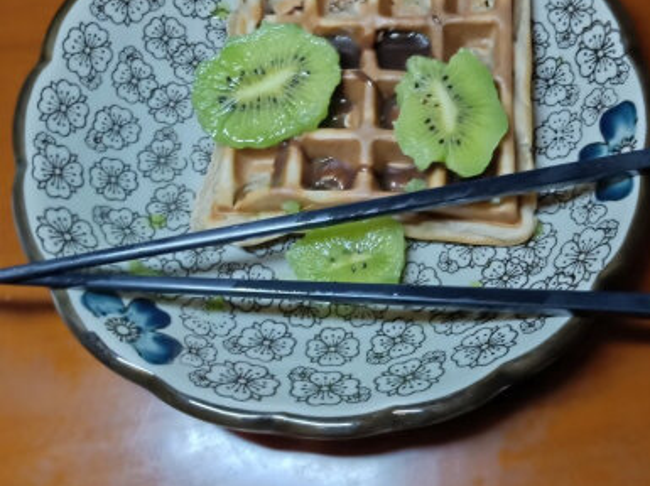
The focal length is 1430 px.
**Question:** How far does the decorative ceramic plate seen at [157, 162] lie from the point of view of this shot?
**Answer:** 514 mm.

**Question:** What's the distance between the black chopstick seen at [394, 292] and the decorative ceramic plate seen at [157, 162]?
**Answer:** 114 mm.

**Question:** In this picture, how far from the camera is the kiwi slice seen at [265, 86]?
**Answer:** 504 mm.

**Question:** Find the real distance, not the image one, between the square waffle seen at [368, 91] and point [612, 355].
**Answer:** 124 mm.

